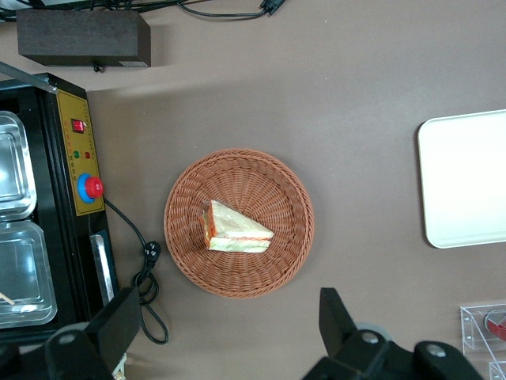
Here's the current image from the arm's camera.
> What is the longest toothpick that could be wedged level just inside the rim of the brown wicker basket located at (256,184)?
27.3 centimetres.
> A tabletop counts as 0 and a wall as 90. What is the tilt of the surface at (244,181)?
1°.
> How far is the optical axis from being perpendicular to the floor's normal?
85°.
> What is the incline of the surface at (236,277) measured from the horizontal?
42°.
